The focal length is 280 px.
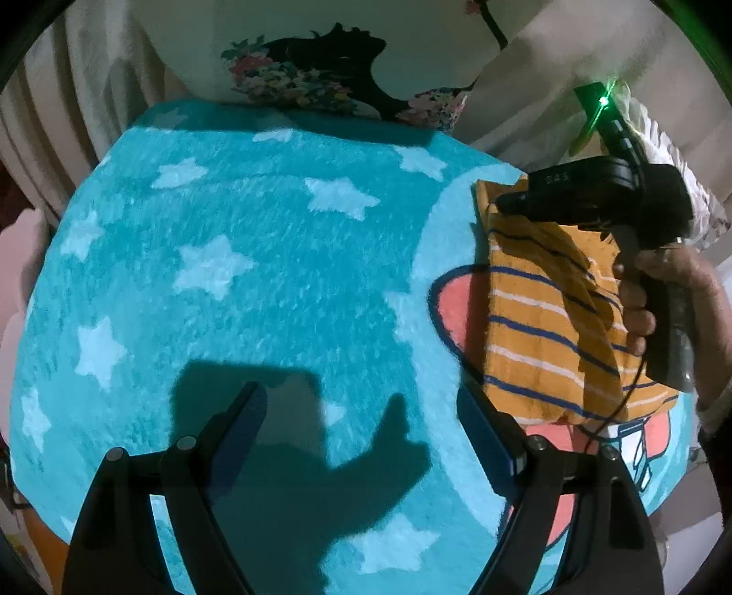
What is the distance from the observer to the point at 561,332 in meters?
0.182

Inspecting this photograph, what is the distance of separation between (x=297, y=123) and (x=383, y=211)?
0.138 m

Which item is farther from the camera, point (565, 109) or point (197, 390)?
point (565, 109)

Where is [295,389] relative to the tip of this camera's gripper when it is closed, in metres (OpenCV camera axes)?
(-0.041, 0.017, 0.033)

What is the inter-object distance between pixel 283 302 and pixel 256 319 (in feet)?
0.069

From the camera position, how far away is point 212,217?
7.35 inches

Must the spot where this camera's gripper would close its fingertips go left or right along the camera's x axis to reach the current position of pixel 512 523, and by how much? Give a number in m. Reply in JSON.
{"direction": "right", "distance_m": 0.035}

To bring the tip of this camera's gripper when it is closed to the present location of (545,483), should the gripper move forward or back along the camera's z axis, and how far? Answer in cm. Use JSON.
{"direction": "back", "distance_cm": 8.0}

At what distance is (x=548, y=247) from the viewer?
8.64 inches

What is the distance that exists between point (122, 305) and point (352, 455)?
7.51 inches

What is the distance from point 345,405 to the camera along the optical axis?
0.164m

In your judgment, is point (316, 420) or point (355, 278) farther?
point (355, 278)

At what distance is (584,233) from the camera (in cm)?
25.9

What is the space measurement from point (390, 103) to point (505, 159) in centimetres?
22.1

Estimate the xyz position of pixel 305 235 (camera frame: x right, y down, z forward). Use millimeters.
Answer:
(-42, -51, 198)

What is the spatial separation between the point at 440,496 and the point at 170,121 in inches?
17.34

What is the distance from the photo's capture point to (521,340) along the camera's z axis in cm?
18.0

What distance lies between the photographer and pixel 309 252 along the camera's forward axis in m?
0.194

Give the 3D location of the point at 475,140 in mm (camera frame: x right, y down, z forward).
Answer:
(162, -236, 330)

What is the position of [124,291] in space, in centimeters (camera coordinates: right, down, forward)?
(-17.4, -1.0, 15.0)

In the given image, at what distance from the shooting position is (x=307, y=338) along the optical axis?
6.85 inches

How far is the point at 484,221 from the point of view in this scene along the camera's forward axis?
0.770ft

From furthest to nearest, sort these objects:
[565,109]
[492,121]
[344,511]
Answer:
[492,121], [565,109], [344,511]

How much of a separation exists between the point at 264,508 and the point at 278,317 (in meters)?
0.126

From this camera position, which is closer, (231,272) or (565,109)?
(231,272)

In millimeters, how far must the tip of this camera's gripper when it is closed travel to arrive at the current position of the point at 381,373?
47

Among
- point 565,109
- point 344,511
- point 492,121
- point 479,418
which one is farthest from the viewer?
point 492,121
